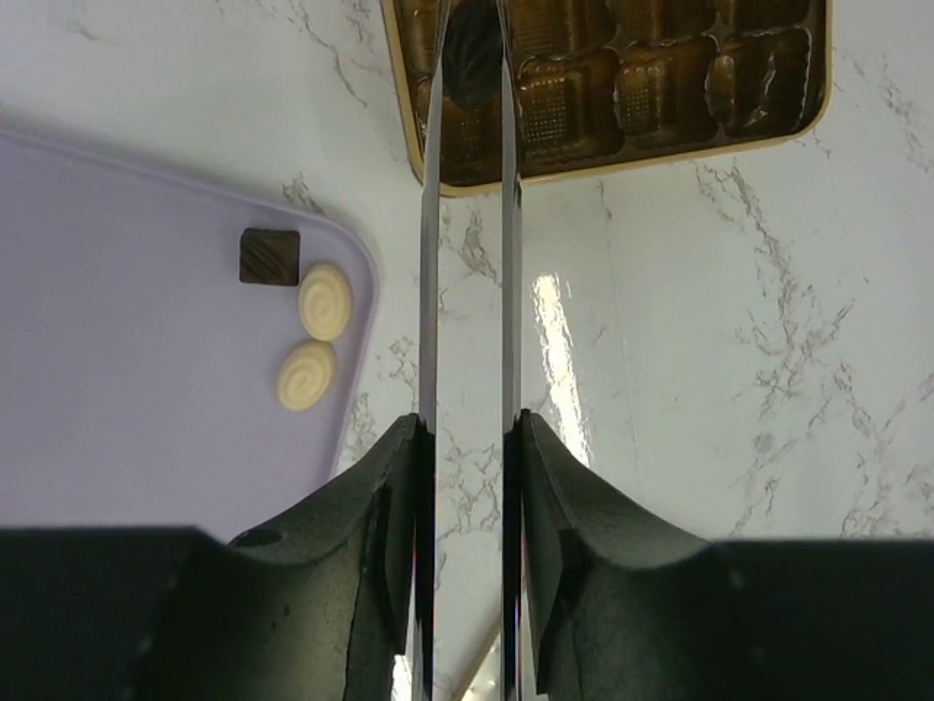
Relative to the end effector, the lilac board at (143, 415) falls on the left.
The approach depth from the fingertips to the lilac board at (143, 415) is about 3.2 in.
